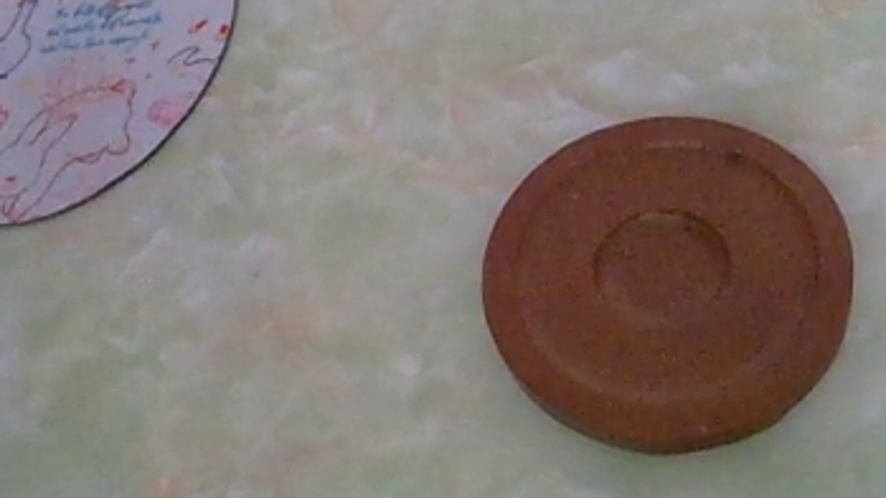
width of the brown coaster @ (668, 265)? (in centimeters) 10.7 centimeters
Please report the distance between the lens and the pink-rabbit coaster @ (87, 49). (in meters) 0.452 meters
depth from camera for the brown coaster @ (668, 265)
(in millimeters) 299 millimeters
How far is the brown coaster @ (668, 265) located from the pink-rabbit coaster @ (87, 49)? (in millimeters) 289 millimeters
